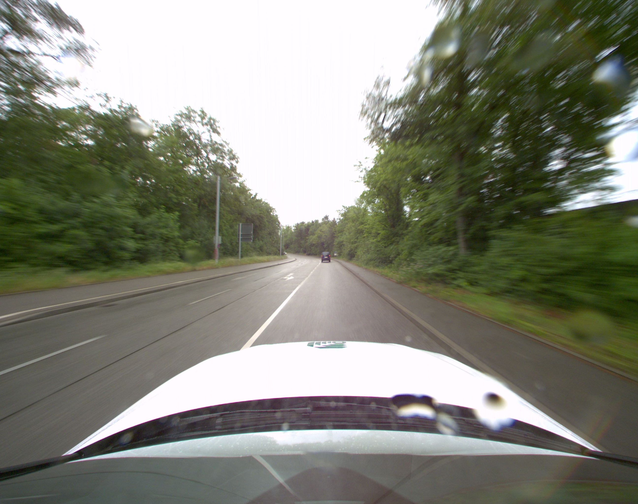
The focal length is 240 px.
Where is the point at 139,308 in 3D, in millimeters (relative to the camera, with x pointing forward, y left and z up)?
(6647, 5134, -1591)

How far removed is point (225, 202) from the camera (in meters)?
35.6

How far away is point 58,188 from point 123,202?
3.34m

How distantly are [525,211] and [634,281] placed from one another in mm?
7040

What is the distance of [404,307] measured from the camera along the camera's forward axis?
234 inches

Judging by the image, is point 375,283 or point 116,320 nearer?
point 116,320

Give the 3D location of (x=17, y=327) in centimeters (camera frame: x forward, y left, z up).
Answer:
(503, 644, -161)

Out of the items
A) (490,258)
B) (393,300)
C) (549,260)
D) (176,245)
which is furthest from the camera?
(176,245)

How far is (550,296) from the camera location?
5.15 meters

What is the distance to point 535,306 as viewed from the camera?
5311mm

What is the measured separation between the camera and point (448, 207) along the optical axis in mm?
8455

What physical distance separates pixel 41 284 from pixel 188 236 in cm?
1375

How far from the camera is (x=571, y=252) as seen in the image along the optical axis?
4614 mm

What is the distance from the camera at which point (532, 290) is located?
5.87 m

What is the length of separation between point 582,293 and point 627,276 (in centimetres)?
95

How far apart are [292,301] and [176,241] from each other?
1635 centimetres

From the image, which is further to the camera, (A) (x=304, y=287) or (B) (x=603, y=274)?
(A) (x=304, y=287)

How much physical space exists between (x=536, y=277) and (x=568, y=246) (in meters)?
0.94

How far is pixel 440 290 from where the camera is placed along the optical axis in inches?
297

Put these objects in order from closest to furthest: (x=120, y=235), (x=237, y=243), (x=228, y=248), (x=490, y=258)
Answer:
(x=490, y=258) < (x=120, y=235) < (x=228, y=248) < (x=237, y=243)

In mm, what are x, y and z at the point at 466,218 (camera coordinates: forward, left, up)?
(8912, -5326, 1172)

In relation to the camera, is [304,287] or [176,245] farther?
[176,245]

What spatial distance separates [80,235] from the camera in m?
11.5
